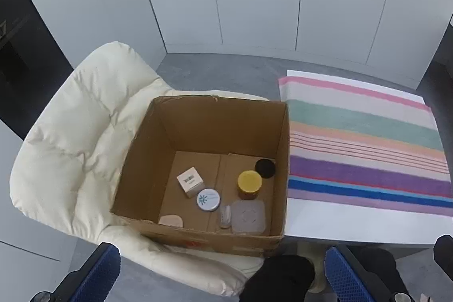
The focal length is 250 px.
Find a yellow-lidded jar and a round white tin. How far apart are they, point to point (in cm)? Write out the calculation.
Yellow-lidded jar: pixel (249, 182), depth: about 56.6 cm
Round white tin: pixel (208, 200), depth: about 60.4 cm
Difference in the image plane: about 10.6 cm
Depth difference = 60.4 - 56.6 = 3.8 cm
Distance = sqrt(difference in the image plane^2 + depth difference^2) = sqrt(10.6^2 + 3.8^2) = 11.3 cm
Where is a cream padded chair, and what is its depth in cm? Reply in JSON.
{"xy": [71, 145], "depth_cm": 50.6}
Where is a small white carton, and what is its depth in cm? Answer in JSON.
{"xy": [190, 182], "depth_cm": 60.1}
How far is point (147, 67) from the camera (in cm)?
62.6
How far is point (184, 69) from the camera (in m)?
1.504
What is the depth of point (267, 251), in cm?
48.0
